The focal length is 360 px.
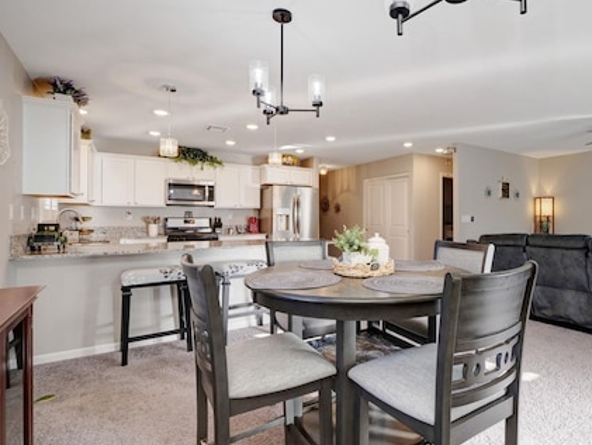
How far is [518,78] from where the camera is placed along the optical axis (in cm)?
284

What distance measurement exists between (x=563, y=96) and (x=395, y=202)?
3526 millimetres

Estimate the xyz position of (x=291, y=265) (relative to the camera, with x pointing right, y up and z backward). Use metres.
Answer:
(0.00, -0.25, -2.19)

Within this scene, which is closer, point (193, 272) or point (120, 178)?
point (193, 272)

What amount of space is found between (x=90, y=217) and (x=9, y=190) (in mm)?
2972

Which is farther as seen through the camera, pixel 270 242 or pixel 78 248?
pixel 78 248

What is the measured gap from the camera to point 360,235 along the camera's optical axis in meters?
1.88

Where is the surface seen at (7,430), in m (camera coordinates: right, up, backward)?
(-0.92, -0.68, -1.37)

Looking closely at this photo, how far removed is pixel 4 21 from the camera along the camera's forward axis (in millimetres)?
2570

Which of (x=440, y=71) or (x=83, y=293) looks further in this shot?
(x=83, y=293)

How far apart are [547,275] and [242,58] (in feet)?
11.3

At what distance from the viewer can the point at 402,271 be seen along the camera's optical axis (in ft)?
6.14

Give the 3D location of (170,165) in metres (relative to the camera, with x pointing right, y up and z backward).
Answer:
(-1.81, 0.87, -5.88)

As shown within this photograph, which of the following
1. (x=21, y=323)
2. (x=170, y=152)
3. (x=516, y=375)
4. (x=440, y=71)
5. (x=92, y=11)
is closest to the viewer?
(x=516, y=375)

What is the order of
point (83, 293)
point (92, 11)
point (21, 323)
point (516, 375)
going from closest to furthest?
point (516, 375), point (21, 323), point (92, 11), point (83, 293)

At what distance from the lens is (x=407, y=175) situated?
624 centimetres

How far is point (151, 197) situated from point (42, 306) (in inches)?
109

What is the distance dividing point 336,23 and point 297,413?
2231 mm

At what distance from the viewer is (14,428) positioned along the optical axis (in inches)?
57.7

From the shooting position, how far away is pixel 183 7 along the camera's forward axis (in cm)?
223

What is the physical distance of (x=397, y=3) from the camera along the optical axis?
1.32 metres

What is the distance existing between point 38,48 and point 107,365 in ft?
7.78

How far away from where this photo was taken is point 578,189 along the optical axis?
582 cm
